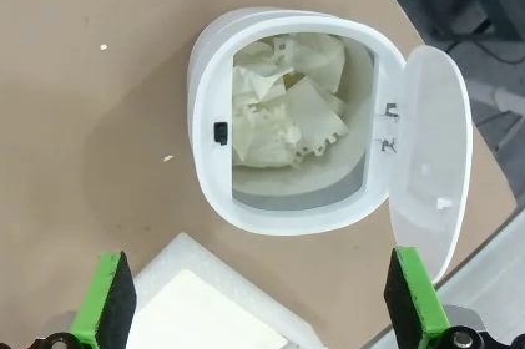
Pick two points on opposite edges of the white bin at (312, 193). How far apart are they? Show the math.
Physical size: about 13.3 cm
Edges: (302, 233), (356, 23)
Size in pixels = sqrt((356 - 302)^2 + (233 - 23)^2) = 217 px
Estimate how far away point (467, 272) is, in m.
1.646
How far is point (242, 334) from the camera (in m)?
0.466
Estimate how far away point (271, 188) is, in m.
0.328
